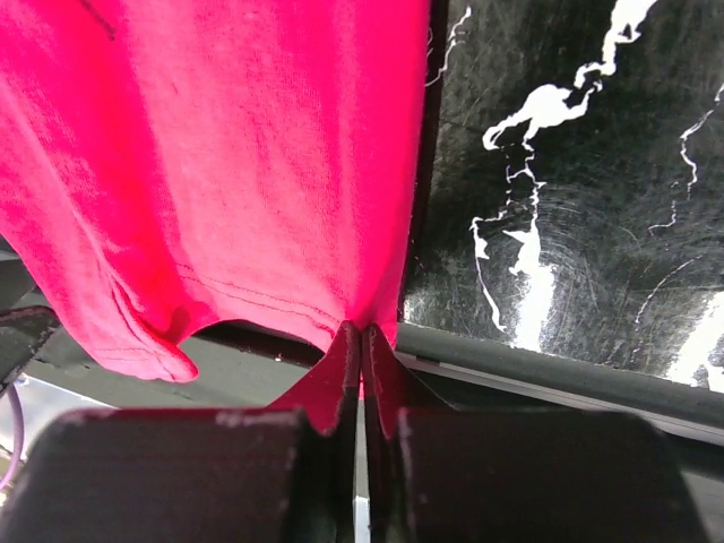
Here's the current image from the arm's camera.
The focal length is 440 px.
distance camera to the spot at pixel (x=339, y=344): 12.1 cm
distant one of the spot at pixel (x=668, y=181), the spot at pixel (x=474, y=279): the spot at pixel (x=474, y=279)
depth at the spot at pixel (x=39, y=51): 11.0 cm
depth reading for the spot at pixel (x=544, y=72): 9.0 cm
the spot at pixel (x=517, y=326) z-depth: 13.8 cm
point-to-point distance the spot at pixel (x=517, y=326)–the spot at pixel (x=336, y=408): 7.9 cm
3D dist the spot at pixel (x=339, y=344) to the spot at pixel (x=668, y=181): 8.6 cm
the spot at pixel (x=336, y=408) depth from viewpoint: 7.9 cm
